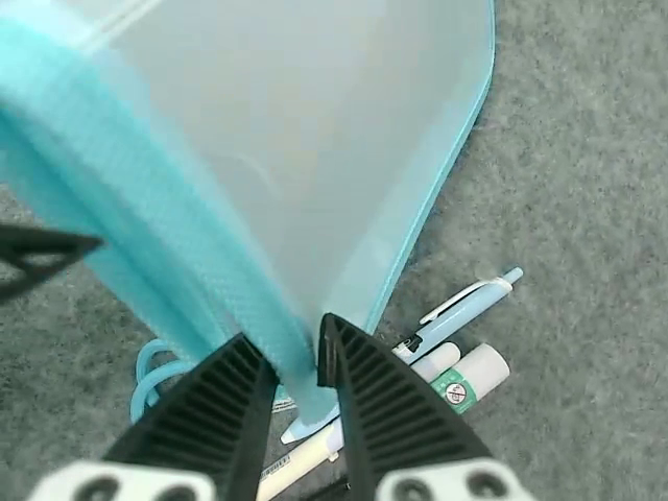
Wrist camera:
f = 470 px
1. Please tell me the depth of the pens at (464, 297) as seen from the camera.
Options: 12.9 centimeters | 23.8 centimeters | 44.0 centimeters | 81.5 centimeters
23.8 centimeters
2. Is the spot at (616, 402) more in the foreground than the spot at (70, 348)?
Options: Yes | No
No
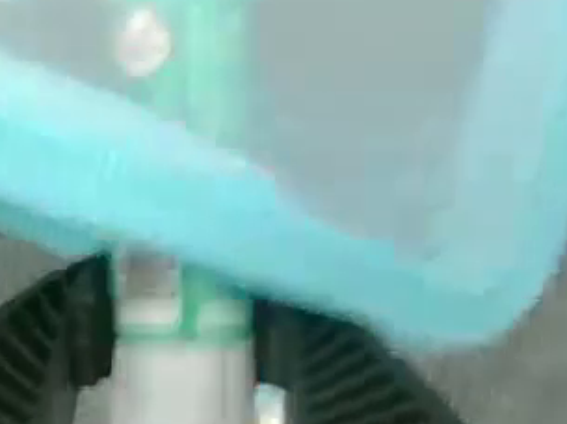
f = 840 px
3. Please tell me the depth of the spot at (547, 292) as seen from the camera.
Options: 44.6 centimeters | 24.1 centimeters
24.1 centimeters
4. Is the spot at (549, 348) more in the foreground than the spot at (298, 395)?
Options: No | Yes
No
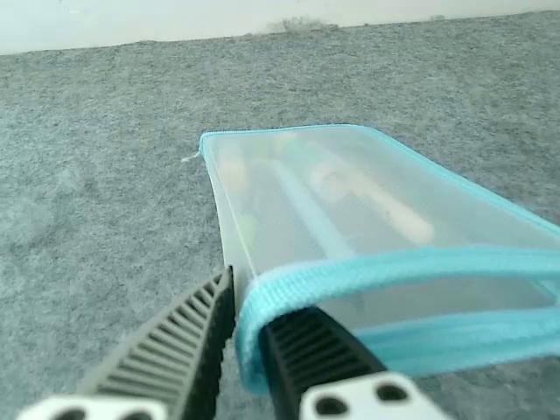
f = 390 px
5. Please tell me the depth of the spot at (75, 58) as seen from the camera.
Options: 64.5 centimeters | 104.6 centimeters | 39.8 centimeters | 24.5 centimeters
39.8 centimeters
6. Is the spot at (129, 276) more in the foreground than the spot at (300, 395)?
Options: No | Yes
No
